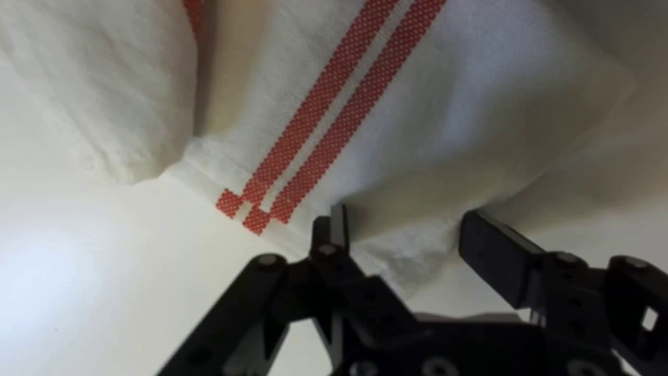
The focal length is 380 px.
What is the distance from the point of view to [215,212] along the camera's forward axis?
0.178 metres

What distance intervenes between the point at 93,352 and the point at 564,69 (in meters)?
0.271

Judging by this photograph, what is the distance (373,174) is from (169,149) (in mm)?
80

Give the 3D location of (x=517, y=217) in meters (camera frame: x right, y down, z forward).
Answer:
(0.077, 0.012, 0.164)

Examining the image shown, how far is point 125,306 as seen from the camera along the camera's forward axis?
8.07 inches

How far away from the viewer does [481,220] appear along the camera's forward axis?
15.4 centimetres

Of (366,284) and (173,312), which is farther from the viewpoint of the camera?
(173,312)

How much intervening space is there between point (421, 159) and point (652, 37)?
8.7 cm

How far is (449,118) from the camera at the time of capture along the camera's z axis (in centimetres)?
14.7

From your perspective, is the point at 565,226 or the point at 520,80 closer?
the point at 520,80

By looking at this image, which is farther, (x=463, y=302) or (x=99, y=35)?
(x=463, y=302)

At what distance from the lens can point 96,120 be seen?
13.6 cm

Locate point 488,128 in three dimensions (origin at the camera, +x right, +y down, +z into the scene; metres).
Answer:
(0.057, -0.023, 0.144)

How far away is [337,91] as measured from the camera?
14.8 cm

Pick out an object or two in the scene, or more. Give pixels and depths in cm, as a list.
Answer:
- towel (443, 104): 14.6 cm

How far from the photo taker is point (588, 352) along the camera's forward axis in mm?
77

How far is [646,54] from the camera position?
13.4cm

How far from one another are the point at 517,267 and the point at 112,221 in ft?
0.594
